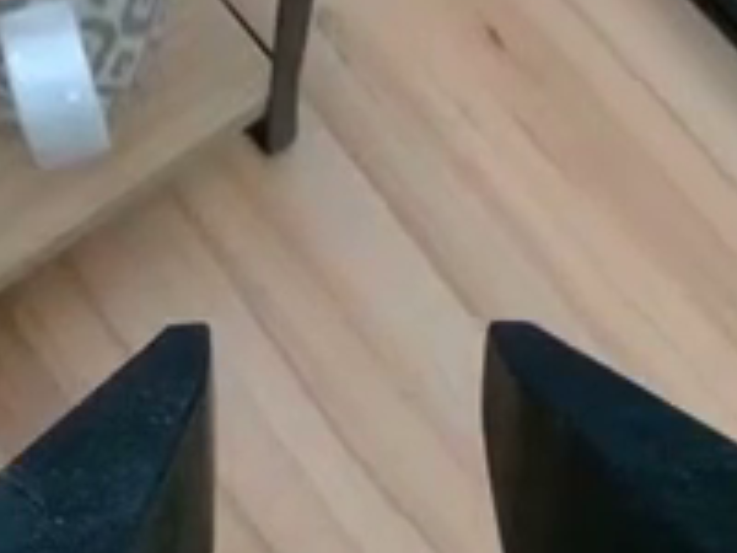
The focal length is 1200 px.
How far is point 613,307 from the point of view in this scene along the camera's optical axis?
0.389 metres

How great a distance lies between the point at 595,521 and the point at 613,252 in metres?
0.317

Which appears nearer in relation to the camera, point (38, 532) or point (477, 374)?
point (38, 532)

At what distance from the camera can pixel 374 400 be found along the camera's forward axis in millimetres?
373

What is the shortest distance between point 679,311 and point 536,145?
0.070 metres

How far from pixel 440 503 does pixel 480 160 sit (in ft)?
0.366

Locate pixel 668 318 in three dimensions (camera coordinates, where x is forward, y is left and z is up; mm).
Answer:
(389, -93, -13)

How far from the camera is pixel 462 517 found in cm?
36.6

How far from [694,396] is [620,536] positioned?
1.035ft

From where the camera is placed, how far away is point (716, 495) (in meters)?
0.075

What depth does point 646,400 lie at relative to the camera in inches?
3.61

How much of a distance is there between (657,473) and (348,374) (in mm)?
298

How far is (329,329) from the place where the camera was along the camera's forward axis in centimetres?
37.8

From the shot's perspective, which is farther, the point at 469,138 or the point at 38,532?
the point at 469,138

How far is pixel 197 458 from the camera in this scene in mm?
89

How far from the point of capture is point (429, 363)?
37.8 centimetres

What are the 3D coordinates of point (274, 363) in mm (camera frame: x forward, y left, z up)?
(373, 30, -26)

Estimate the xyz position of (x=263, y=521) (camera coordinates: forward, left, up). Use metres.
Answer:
(0.360, 0.032, -0.072)

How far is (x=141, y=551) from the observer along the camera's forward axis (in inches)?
2.71

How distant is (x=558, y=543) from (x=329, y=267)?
0.294m
